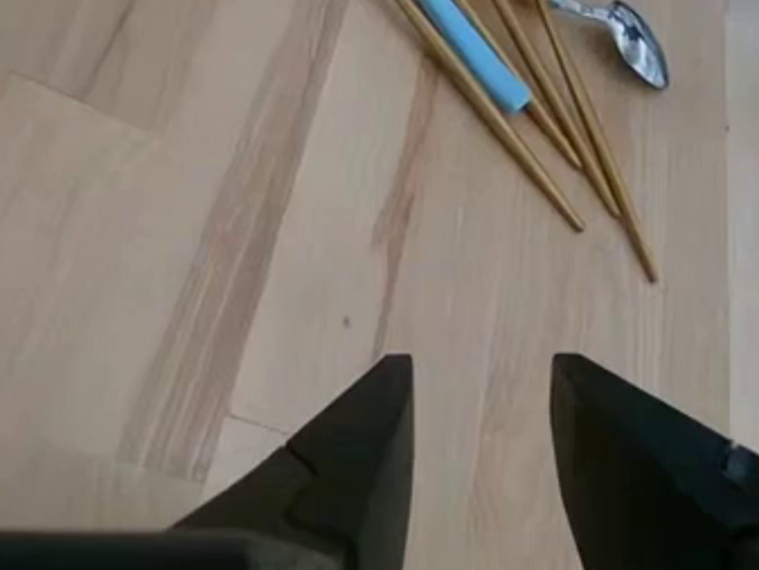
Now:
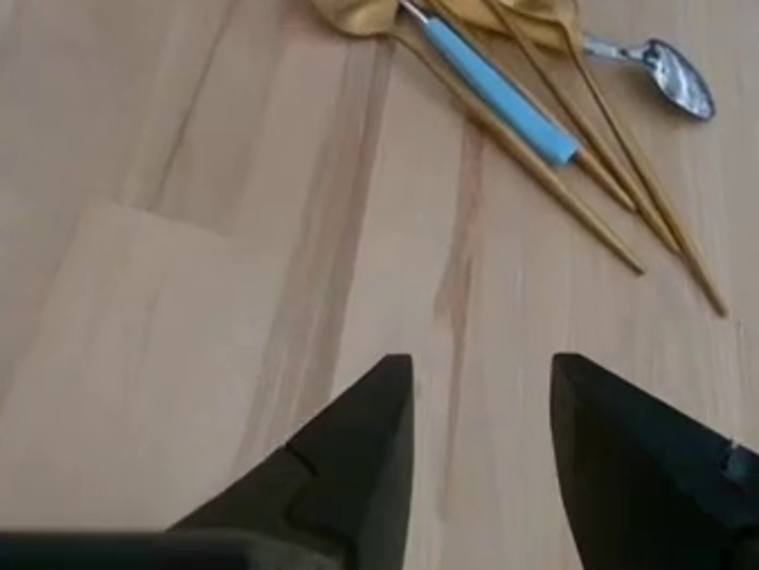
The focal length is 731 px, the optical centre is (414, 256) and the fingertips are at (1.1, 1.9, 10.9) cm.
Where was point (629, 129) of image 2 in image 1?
[584, 87]
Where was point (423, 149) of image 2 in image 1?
[377, 76]
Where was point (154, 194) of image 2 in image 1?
[84, 83]
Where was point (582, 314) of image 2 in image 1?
[519, 264]
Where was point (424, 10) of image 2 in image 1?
out of view
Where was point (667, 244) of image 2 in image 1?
[608, 206]
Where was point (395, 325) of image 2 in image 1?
[329, 249]
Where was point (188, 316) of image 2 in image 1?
[110, 216]
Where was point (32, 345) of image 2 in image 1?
out of view
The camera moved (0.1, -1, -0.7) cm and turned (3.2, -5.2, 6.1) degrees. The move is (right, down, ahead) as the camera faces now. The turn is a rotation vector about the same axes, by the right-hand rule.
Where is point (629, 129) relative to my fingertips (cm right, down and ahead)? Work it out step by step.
Match in image 1: (584, 87)
Lens distortion: small
With the camera's turn undone = (584, 87) rotated by (-3.2, 5.2, -6.1) degrees = (636, 105)
Parallax in y = 105 - 129 = -24 px
Pixels from centre = 105 - 256 = -151 px
Depth = (focal length · move down - pixels from centre · move ahead) / parallax = (731 · (-1) - (-151) · (-0.7)) / (-24) = (-731 - 105.7) / (-24) = -836.7 / (-24) = 34.9 cm
Right of the camera = (x - centre x) · depth / focal length = (629 - 414) · 34.9 / 731 = 10.3 cm
Down from the camera = (y - centre y) · depth / focal length = (129 - 256) · 34.9 / 731 = -6.1 cm
Offset = (right, down, depth) - fingertips = (10.3, -6.1, 34.9) - (1.1, 1.9, 10.9) = (9.2, -8.0, 24.0) cm
Is that point where the fingertips would close? no
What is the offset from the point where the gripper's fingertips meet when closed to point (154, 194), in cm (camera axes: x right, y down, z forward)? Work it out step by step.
Match in image 1: (84, 83)
Lens distortion: small
With the camera's turn undone = (84, 83) rotated by (-3.2, 5.2, -6.1) degrees = (150, 162)
Parallax in y = 162 - 194 = -32 px
Pixels from centre = 162 - 256 = -94 px
Depth = (focal length · move down - pixels from centre · move ahead) / parallax = (731 · (-1) - (-94) · (-0.7)) / (-32) = (-731 - 65.8) / (-32) = -796.8 / (-32) = 24.9 cm
Right of the camera = (x - centre x) · depth / focal length = (154 - 414) · 24.9 / 731 = -8.9 cm
Down from the camera = (y - centre y) · depth / focal length = (194 - 256) · 24.9 / 731 = -2.1 cm
Offset = (right, down, depth) - fingertips = (-8.9, -2.1, 24.9) - (1.1, 1.9, 10.9) = (-10.0, -4.0, 14.0) cm
Is that point where the fingertips would close? no
